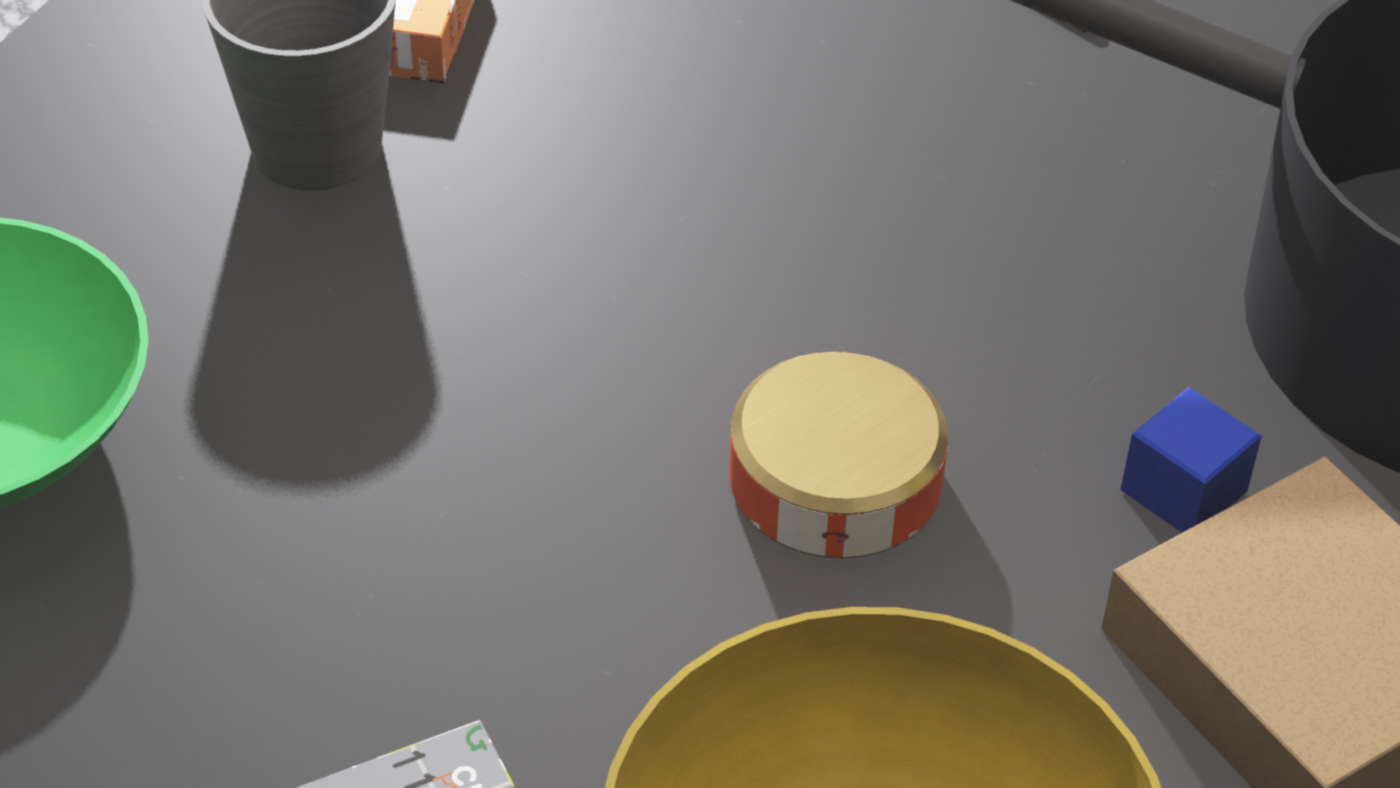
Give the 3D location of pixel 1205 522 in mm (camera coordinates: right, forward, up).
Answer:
(191, 1023, -49)

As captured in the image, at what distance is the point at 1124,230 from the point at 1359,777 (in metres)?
0.314

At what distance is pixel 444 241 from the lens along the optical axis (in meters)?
1.171

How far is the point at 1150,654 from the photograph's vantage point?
1009 mm

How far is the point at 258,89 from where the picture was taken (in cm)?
114.2

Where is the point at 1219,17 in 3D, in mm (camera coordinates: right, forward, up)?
(247, 1286, 179)

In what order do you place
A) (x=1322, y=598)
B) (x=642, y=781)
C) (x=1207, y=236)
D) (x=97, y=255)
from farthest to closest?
(x=1207, y=236), (x=97, y=255), (x=1322, y=598), (x=642, y=781)

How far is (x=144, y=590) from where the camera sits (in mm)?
1037

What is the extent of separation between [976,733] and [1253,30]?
0.462 meters

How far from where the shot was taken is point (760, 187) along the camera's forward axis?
3.933ft

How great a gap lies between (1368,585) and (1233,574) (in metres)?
0.050

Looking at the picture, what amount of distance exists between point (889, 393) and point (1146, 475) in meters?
0.106

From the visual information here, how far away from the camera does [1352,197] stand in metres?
1.196

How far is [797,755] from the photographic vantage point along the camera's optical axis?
96.5 cm

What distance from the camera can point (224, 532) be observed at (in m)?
1.058

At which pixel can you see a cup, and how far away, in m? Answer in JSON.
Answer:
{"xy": [307, 93], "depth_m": 1.139}

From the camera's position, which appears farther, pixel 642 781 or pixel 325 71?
pixel 325 71

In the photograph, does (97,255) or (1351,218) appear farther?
(97,255)
